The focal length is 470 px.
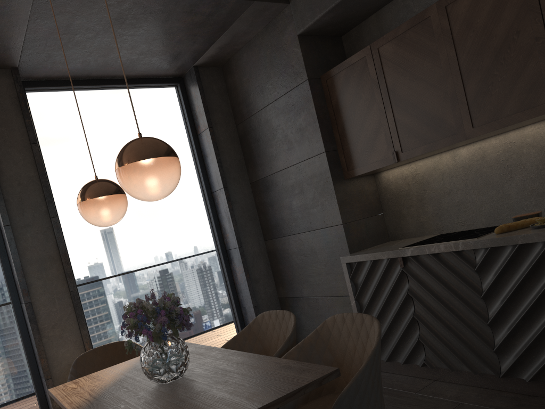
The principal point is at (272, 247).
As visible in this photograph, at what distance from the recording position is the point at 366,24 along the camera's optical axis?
3779mm

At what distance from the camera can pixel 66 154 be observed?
409 cm

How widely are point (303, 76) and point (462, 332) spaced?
2.29m

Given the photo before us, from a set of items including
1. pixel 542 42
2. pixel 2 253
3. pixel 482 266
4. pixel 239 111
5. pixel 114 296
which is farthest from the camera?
pixel 239 111

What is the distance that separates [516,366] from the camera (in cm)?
276

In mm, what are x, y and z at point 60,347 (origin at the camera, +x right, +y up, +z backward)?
(-1656, -780, -3671)

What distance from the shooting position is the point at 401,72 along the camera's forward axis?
322cm

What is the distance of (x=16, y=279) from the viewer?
3.63m

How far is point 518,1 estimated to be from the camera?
8.30 ft

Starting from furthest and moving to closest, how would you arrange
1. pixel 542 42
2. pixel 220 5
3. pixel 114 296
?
1. pixel 114 296
2. pixel 220 5
3. pixel 542 42

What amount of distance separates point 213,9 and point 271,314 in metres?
2.34

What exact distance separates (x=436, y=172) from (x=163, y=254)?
100 inches

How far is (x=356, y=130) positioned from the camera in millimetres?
3660

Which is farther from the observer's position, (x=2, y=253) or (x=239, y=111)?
(x=239, y=111)

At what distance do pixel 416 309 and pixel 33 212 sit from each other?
9.79 ft

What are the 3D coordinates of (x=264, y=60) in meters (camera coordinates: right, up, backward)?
(-0.07, 1.65, -4.16)

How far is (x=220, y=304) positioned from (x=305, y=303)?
34.8 inches

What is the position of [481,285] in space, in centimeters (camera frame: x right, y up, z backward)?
(127, -23, -284)

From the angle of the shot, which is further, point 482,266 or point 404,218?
point 404,218

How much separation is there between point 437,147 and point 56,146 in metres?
3.11

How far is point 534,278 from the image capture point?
2.57 m

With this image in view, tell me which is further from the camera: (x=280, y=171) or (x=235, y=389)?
(x=280, y=171)

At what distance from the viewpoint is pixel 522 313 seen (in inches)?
104
